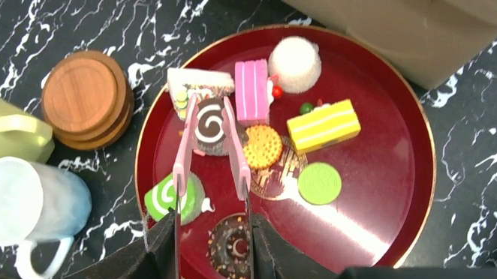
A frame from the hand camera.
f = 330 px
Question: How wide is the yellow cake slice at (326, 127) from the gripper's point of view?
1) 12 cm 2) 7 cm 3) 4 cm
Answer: 3

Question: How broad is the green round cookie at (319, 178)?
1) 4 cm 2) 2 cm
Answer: 1

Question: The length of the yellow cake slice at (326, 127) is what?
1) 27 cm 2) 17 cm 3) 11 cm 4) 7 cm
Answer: 4

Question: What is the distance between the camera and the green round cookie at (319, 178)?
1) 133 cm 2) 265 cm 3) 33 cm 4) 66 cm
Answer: 3

